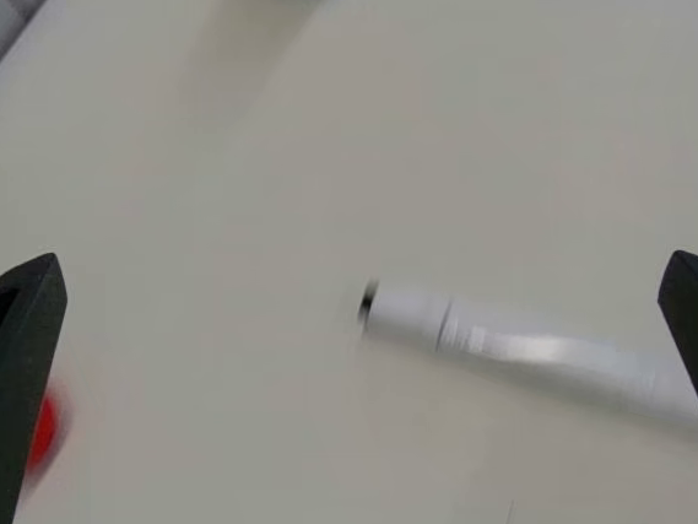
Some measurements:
How much is the distance from the marker at (523, 346) to the surface at (356, 369)?
Answer: about 70 mm
Depth of the marker at (523, 346) from the viewer?
Answer: about 311 mm
Work out how far the surface at (431, 103) is from the camera's viewpoint.
Answer: about 386 mm
